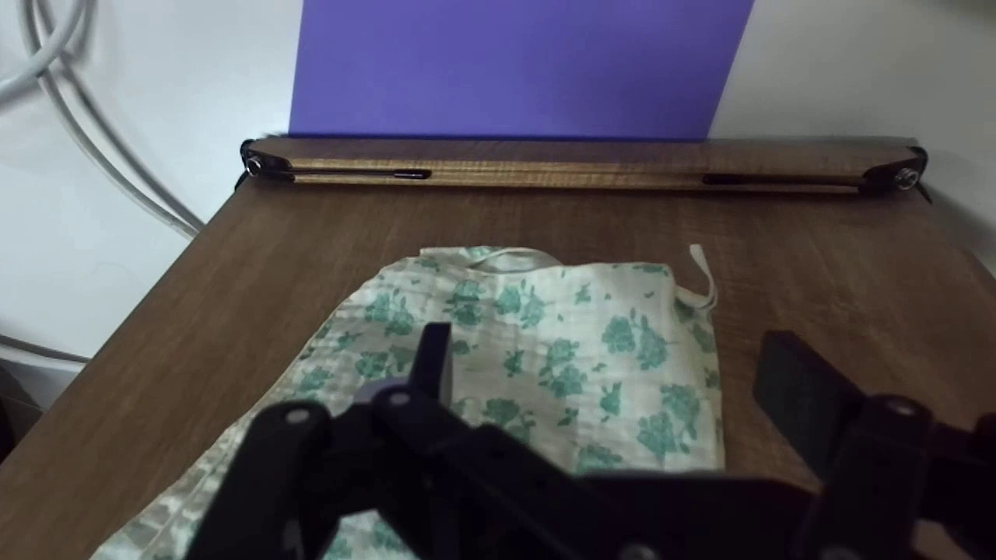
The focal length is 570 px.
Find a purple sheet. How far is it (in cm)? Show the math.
Location: (520, 68)
Opposite edges: (296, 69), (728, 69)
Size in the image = 728 - 296 = 432 px
True size ≈ 26.6 cm
Depth = focal length × true size / size in the image = 570 × 26.6 / 432 = 35.1 cm
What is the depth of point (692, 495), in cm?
9.2
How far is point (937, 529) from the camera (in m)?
0.182
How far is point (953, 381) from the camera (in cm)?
22.0
